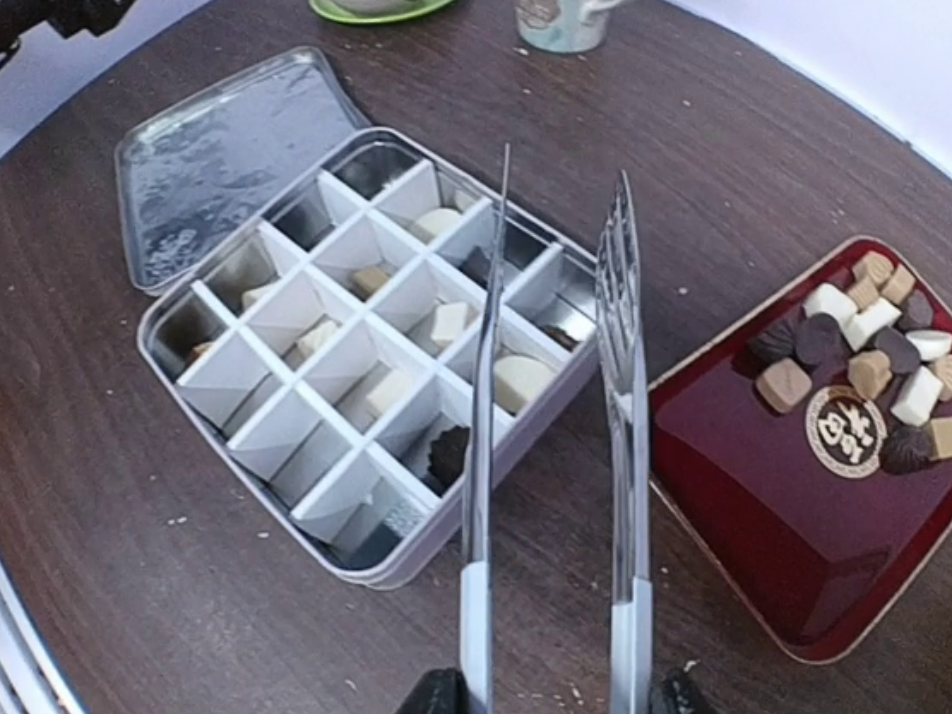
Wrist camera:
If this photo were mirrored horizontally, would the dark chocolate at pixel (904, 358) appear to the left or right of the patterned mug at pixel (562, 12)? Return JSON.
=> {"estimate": "left"}
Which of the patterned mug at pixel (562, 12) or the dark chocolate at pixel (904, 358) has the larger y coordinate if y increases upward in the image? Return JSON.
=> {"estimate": "the patterned mug"}
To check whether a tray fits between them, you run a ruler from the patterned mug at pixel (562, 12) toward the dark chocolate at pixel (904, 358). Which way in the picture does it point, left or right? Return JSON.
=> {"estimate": "right"}
